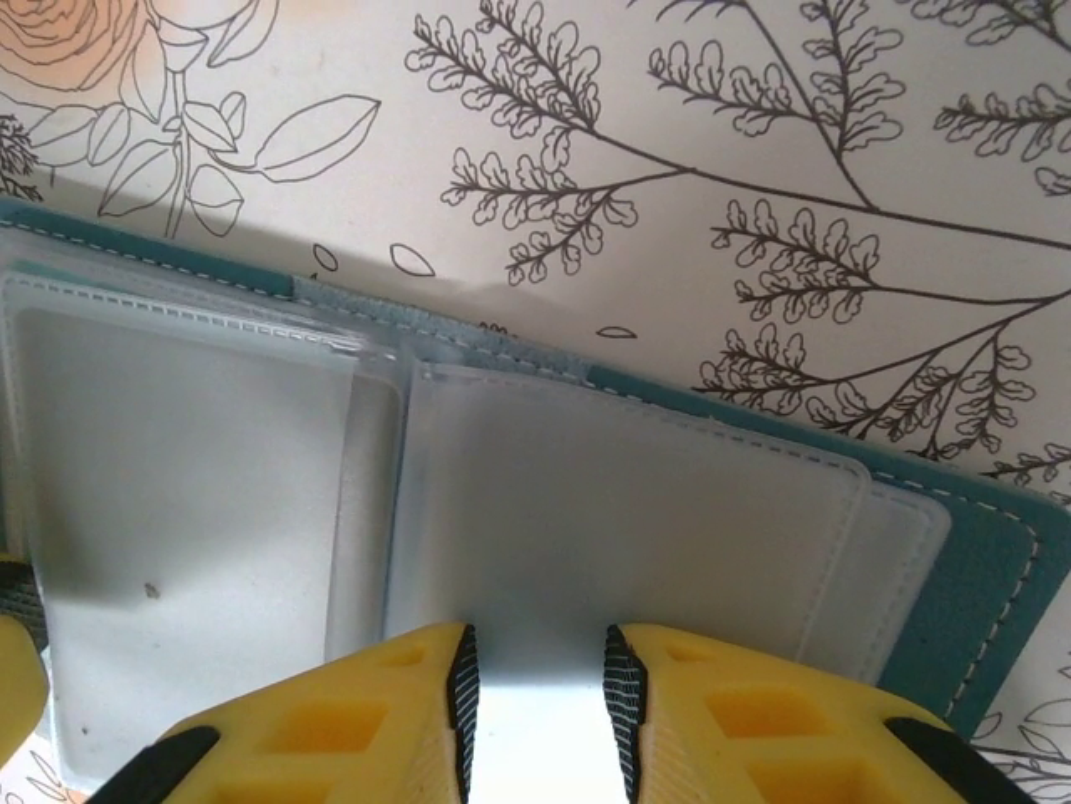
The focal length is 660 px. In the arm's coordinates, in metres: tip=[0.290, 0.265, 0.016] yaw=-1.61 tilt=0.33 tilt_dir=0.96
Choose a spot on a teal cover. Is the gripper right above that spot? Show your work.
Teal cover: at (988, 588)
Spot straight below the gripper: (548, 650)
Error right in the image ≈ 0.054 m
Error up in the image ≈ 0.015 m
Image right, in the arm's axes = (cos(yaw), sin(yaw)) = (cos(-1.61), sin(-1.61)) = (-0.039, -0.999)
Image up, in the arm's axes = (-sin(yaw), cos(yaw)) = (0.999, -0.039)
Move = error right × image right + error up × image up = 0.054 × (-0.039, -0.999) + 0.015 × (0.999, -0.039) = (0.013, -0.055) m
Target = tip + move = (0.290, 0.265) + (0.013, -0.055) = (0.303, 0.210) m
Length of the move = √(0.013² + (-0.055)²) = 0.057 m
Lined up (within 0.02 m)? 0.057 ≥ 0.02, so no
